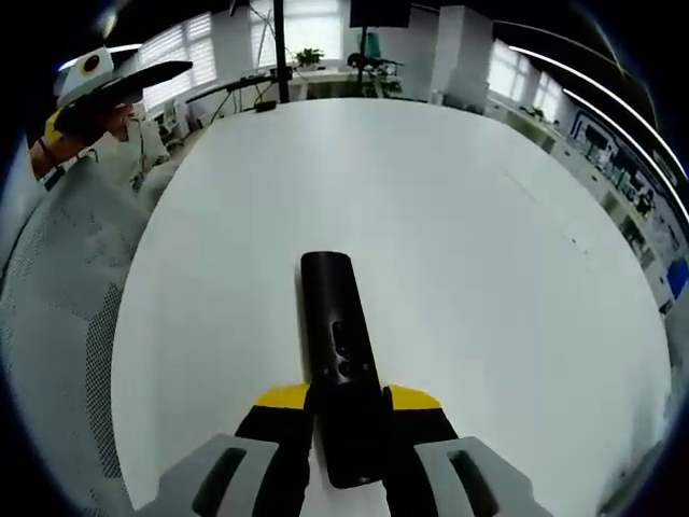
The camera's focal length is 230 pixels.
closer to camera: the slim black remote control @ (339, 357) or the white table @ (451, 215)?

the slim black remote control

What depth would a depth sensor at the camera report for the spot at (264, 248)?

approximately 7.3 in

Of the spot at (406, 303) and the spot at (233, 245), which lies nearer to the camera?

the spot at (406, 303)

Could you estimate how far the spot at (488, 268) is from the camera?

approximately 7.1 in

